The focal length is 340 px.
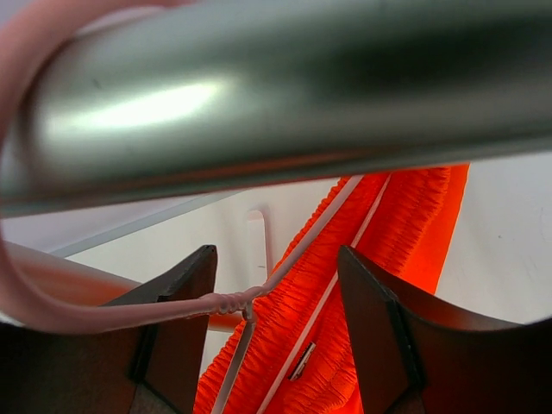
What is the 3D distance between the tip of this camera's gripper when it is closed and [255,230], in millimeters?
397

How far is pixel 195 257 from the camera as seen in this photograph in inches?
5.02

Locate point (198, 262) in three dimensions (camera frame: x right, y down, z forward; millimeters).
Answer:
(-29, 18, 120)

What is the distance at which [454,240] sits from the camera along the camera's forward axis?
484 millimetres

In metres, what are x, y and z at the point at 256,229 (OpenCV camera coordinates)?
(-0.037, 0.031, 0.545)

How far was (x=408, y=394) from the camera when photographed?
2.78 inches

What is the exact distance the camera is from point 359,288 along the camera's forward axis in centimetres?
11.0

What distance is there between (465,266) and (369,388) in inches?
17.23

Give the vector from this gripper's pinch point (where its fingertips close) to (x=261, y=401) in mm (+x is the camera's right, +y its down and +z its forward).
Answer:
(-9, 101, 62)

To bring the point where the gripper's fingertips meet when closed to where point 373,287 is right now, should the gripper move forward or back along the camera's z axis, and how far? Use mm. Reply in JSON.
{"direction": "back", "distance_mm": 54}

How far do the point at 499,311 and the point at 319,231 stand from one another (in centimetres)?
36.4

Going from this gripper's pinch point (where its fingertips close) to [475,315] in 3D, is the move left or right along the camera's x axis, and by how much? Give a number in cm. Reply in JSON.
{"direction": "right", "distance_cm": 4.6}

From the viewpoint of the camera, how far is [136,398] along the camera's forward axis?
0.069 meters

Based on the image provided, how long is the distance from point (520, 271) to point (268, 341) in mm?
402

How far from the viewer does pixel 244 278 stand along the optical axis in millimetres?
537

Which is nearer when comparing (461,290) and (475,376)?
(475,376)

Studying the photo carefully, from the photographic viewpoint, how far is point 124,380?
0.062 m

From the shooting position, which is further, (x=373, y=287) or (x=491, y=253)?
(x=491, y=253)

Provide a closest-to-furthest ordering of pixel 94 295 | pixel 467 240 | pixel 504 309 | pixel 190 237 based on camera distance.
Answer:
pixel 94 295
pixel 504 309
pixel 467 240
pixel 190 237

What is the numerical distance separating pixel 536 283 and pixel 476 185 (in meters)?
0.156

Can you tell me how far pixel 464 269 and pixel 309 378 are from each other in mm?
355

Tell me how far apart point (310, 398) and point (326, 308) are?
54mm

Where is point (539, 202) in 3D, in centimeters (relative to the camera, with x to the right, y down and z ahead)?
(37.1, -1.2, 47.7)

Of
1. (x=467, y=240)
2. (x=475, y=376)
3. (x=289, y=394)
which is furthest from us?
(x=467, y=240)

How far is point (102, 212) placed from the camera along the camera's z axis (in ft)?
1.897

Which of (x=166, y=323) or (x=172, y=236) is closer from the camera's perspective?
(x=166, y=323)

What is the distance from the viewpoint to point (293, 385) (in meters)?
0.208
